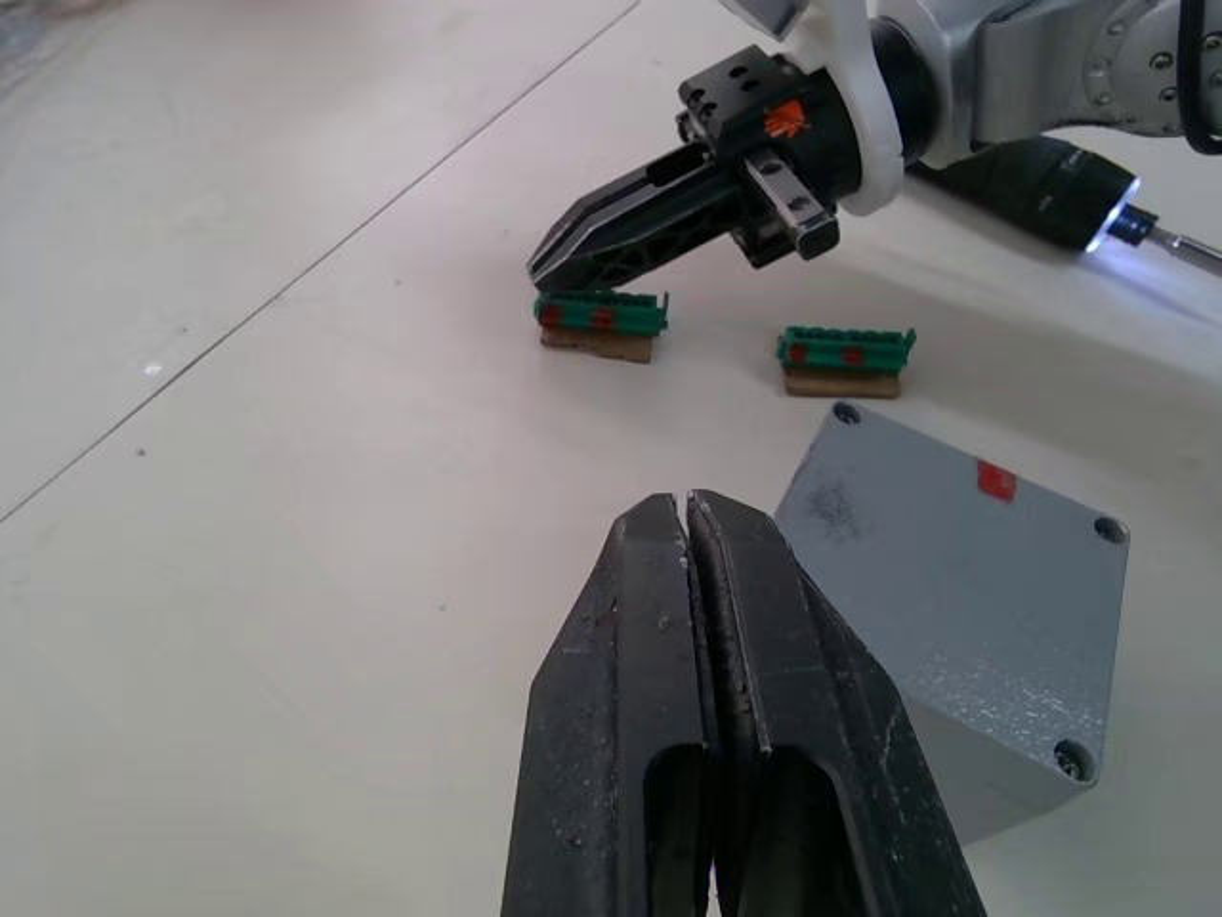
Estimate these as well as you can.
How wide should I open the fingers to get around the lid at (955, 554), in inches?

Around 3.0 inches

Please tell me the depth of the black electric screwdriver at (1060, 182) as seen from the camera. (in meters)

Around 0.325 meters

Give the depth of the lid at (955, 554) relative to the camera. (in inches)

Around 6.7 inches

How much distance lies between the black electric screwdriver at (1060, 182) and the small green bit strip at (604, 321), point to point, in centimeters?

Around 21.7 centimeters

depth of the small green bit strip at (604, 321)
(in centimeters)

Around 27.2 centimeters

